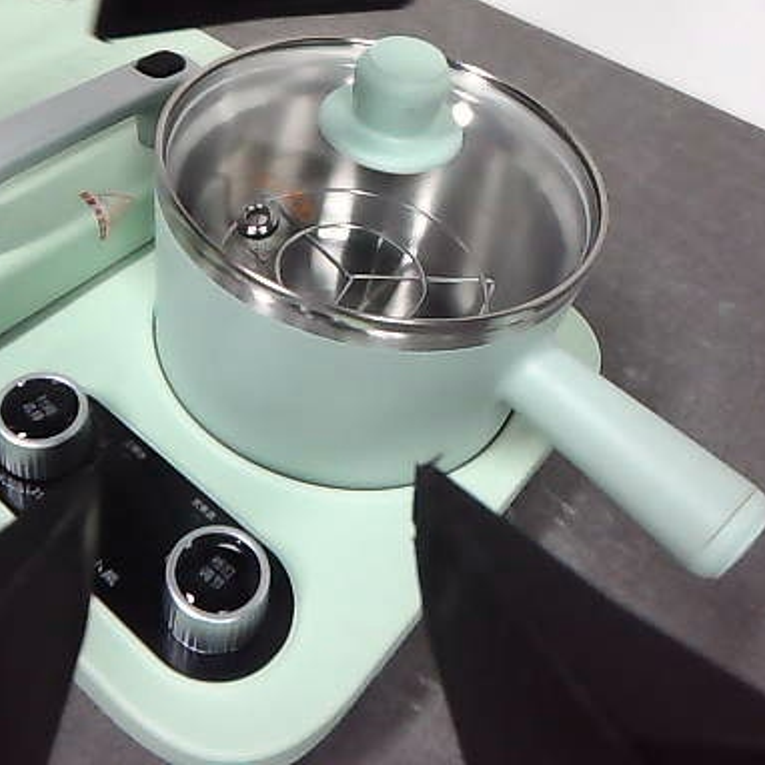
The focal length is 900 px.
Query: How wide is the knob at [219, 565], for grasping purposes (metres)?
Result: Close to 0.030 metres.
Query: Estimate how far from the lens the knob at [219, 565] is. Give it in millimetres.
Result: Its depth is about 278 millimetres.
